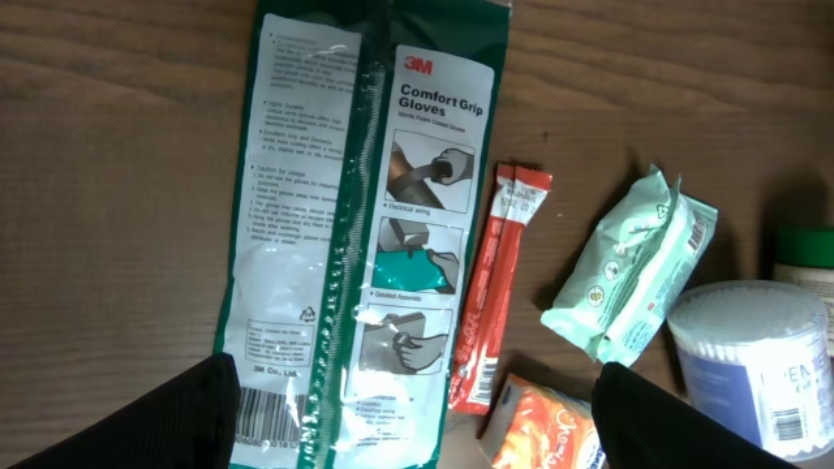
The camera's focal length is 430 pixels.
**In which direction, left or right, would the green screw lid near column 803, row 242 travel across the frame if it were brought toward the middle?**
left

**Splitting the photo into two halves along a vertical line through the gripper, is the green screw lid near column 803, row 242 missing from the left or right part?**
left

